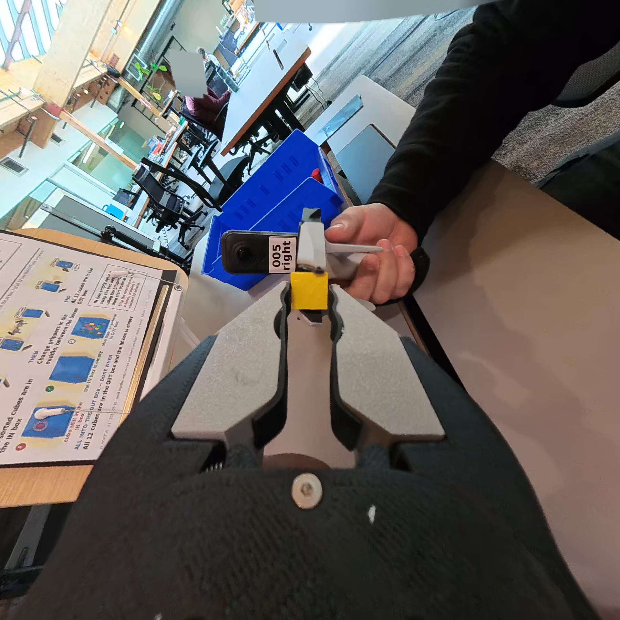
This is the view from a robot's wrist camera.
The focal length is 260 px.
Seen from the camera, of the point at column 538, row 315 and the point at column 262, row 132 the further one is the point at column 262, row 132.
The range from the camera to the point at column 53, row 269 is 352 mm.
The estimated depth of the point at column 103, row 392 from the camera is 296 mm.
The distance of the point at column 538, row 315 from the point at column 163, row 266 is about 502 mm.
Measured from the camera, the point at column 502, row 422 is 209 mm away.
